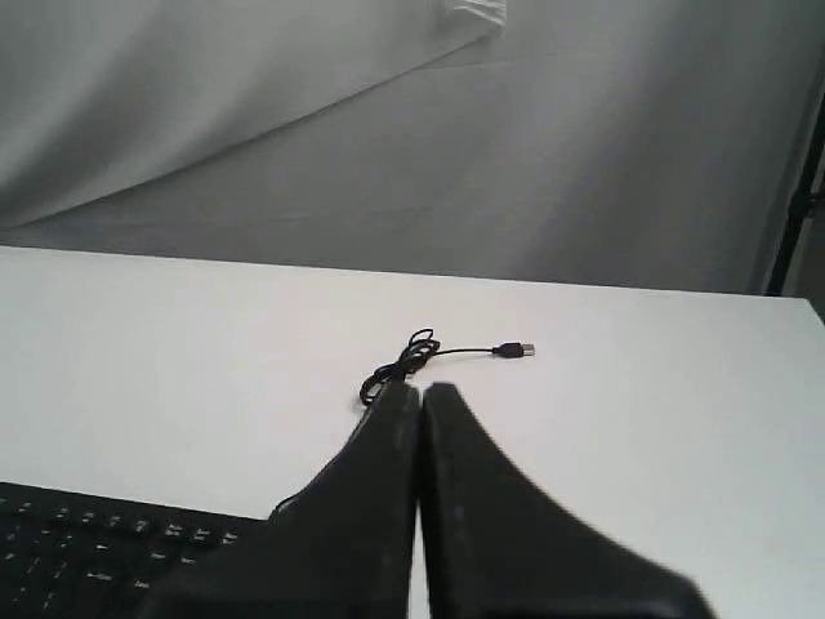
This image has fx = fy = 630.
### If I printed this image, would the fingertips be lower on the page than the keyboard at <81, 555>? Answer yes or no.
No.

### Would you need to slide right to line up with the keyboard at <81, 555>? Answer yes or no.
No.

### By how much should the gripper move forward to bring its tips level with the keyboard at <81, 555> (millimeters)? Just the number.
211

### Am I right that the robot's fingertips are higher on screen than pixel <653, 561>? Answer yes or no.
Yes.

